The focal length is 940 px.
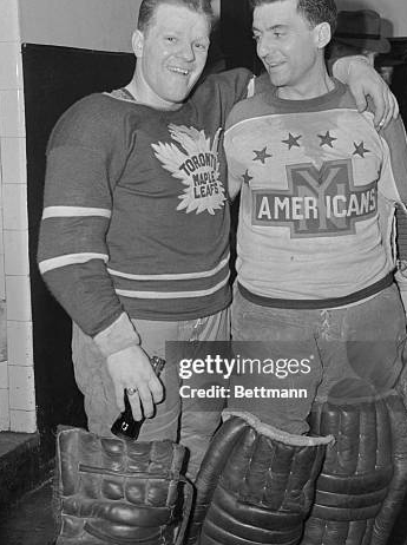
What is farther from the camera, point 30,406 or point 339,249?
point 30,406

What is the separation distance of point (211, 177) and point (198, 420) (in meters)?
0.39

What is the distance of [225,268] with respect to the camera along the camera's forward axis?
4.83 feet

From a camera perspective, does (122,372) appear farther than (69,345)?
No

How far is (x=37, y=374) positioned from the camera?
2.15 metres

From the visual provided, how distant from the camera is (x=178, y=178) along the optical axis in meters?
1.35

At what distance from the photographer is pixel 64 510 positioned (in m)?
1.38

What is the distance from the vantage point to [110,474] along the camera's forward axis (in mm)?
1356

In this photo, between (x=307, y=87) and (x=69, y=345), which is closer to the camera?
(x=307, y=87)

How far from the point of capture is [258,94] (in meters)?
1.46

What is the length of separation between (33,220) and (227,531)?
3.02 ft

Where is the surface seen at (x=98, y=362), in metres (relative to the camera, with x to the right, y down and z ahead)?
(-0.15, 0.13, 1.38)

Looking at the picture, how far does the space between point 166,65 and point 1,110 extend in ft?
2.76

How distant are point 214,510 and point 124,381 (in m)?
0.30

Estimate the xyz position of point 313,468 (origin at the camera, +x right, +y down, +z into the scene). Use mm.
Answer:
(168, 301, 1447)

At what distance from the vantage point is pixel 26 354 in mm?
2141

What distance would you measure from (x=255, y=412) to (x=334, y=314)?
20cm

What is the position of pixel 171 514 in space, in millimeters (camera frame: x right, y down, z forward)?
(-47, 357, 1389)

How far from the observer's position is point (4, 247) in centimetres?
211

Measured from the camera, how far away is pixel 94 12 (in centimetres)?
226

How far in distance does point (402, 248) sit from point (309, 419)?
1.02ft
